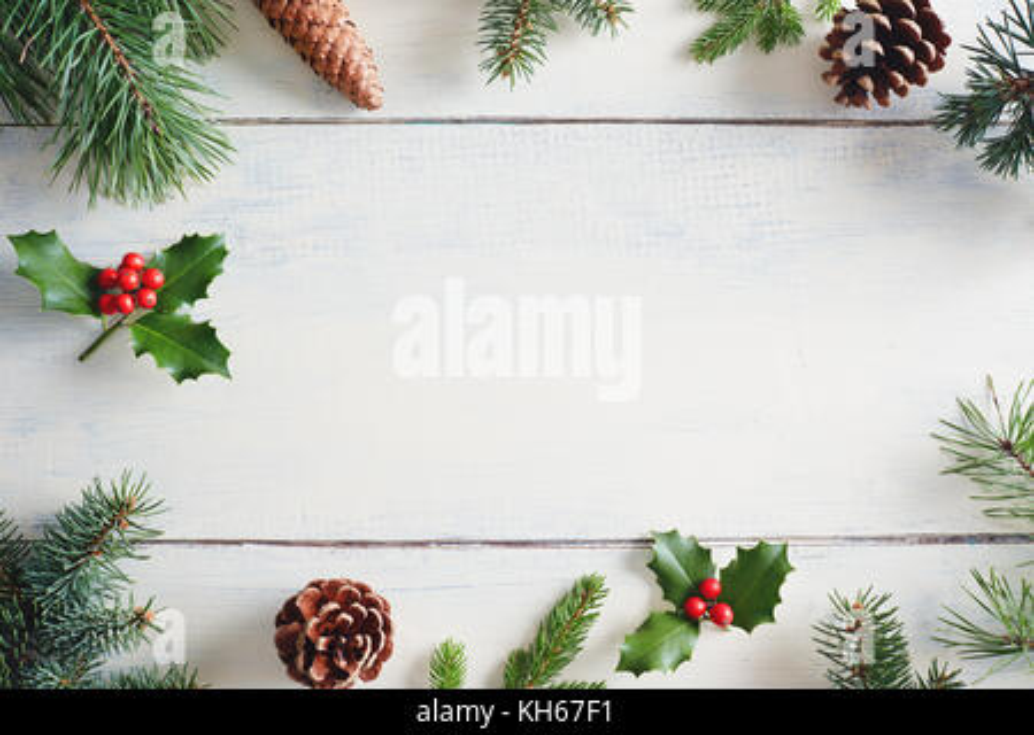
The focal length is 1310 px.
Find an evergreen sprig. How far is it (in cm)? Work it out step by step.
Pixel: (872, 646)
Endpoints: (826, 619), (957, 687)
Span in the image = √((957 − 826)² + (687 − 619)²) = 148 px
True span ≈ 6.9 cm
Distance = focal length × true span / span in the image = 1310 × 6.9 / 148 = 61.1 cm
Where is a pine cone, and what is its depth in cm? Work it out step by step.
Pixel: (334, 635)
Endpoints: (276, 651), (389, 619)
Span in the image = √((389 − 276)² + (651 − 619)²) = 117 px
True span ≈ 5.2 cm
Distance = focal length × true span / span in the image = 1310 × 5.2 / 117 = 58.2 cm
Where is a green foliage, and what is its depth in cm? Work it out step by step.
Pixel: (685, 579)
Endpoints: (621, 651), (784, 545)
Span in the image = √((784 − 621)² + (651 − 545)²) = 194 px
True span ≈ 9.0 cm
Distance = focal length × true span / span in the image = 1310 × 9.0 / 194 = 60.8 cm
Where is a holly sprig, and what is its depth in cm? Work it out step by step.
Pixel: (141, 325)
Endpoints: (14, 251), (228, 350)
Span in the image = √((228 − 14)² + (350 − 251)²) = 236 px
True span ≈ 10.8 cm
Distance = focal length × true span / span in the image = 1310 × 10.8 / 236 = 59.9 cm
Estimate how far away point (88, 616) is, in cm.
58.8
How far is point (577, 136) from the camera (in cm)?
62.5
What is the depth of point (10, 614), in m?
0.583
